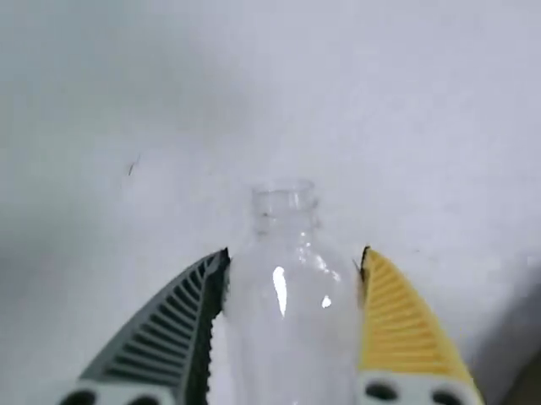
At what distance from the camera does the spot at pixel [130, 372] appear?
Options: 3.3 cm | 8.1 cm | 5.2 cm
8.1 cm

Say the depth of the spot at pixel [501, 59].
Options: 23.4 cm | 34.6 cm
23.4 cm

The spot at pixel [331, 94] — depth?
Options: 21.9 cm | 8.1 cm | 13.3 cm | 35.9 cm
21.9 cm

What's the range from the camera to the spot at pixel [25, 197]?
Options: 19.6 cm | 31.0 cm
19.6 cm

Tell me how far into the scene the spot at pixel [374, 78] sits, measured from the camera.
Options: 44.8 cm | 22.2 cm
22.2 cm

